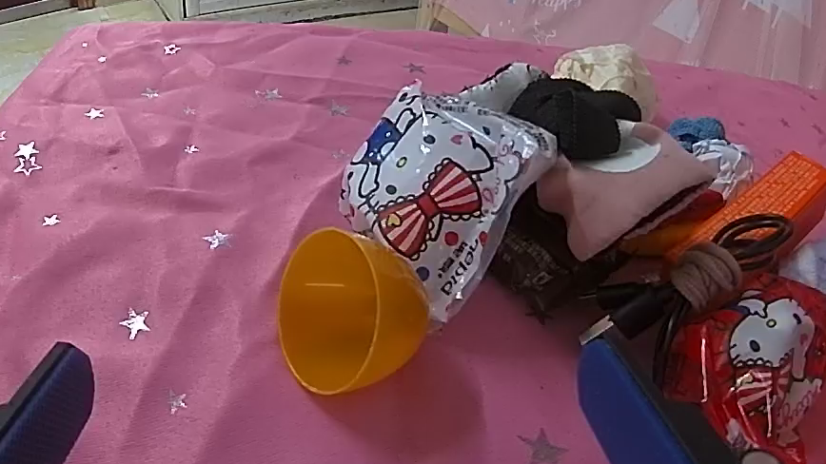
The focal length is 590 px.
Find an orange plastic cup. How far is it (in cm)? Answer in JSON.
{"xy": [347, 338], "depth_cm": 15.8}
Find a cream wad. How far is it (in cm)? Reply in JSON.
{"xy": [604, 69], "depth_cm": 25.7}
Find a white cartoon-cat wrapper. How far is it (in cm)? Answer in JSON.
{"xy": [428, 201], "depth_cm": 16.4}
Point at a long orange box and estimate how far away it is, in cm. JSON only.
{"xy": [776, 196], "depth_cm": 16.7}
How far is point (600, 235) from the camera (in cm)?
14.9
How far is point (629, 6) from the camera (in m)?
1.24
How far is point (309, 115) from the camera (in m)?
0.26
